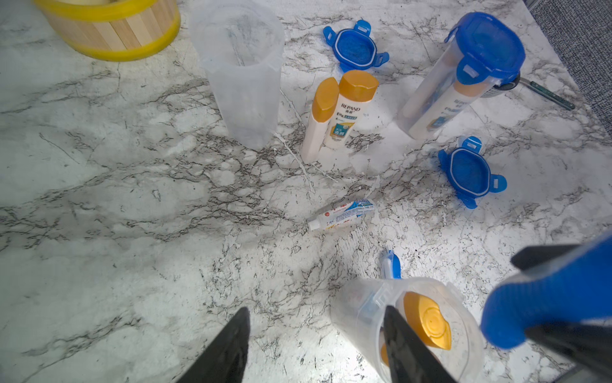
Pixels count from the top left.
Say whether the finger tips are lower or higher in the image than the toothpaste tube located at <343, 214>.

Lower.

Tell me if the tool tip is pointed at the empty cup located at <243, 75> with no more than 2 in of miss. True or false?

False.

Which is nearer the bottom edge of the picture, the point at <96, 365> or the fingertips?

The point at <96, 365>.

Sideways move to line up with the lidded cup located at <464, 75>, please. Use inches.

Right 7 in.

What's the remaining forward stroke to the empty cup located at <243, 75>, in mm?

146 mm.

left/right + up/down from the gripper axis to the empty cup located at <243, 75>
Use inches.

Left 2 in / up 4 in.

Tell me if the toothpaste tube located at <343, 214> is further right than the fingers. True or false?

True.

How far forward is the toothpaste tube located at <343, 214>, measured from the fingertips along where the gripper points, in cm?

18 cm.

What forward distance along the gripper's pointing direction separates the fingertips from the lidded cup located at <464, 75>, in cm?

21 cm.

